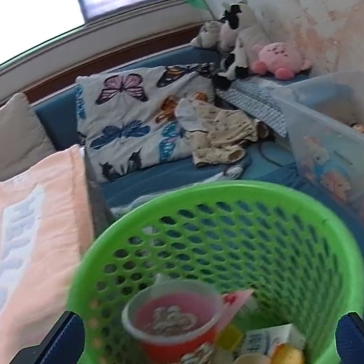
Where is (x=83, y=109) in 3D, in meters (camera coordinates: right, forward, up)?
(-0.414, 1.263, 0.311)

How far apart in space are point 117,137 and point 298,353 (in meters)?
1.096

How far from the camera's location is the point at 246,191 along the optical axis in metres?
0.348

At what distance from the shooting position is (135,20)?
6.150 ft

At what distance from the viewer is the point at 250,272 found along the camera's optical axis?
1.328 feet

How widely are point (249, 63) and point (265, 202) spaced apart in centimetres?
96.7

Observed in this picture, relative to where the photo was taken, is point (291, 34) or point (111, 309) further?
point (291, 34)

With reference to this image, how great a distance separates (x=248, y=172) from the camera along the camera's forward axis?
94.9 cm

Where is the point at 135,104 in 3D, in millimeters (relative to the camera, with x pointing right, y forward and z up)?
(-190, 1253, 318)

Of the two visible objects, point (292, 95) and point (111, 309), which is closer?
point (111, 309)

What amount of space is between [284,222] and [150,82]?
3.506 feet

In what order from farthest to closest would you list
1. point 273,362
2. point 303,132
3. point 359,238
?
point 303,132 → point 359,238 → point 273,362

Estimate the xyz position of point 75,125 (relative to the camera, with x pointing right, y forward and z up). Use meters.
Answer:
(-0.473, 1.327, 0.260)

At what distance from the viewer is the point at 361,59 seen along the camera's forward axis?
76.9 centimetres

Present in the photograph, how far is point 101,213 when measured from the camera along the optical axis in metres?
0.526

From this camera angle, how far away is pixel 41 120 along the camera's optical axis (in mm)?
1298

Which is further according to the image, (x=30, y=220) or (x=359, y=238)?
(x=359, y=238)

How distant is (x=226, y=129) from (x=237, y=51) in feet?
1.180

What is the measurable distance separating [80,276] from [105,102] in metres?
1.069

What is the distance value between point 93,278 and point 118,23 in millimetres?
1960

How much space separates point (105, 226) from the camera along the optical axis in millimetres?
510

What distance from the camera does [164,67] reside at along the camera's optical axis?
1.293 meters

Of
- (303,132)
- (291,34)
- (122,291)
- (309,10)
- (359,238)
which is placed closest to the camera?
(122,291)
